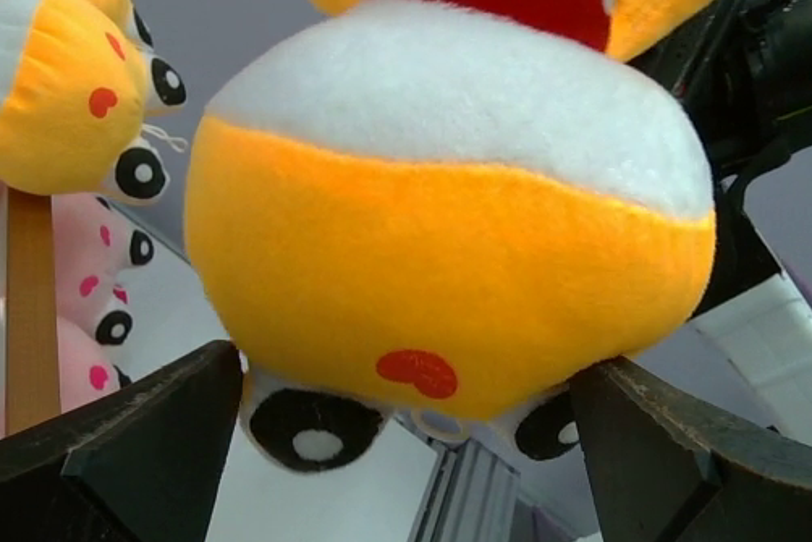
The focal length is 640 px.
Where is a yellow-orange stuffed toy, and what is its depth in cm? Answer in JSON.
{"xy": [450, 207], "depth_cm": 10.1}
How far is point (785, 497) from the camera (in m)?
0.061
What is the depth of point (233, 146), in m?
0.104
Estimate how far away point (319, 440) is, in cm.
13.8
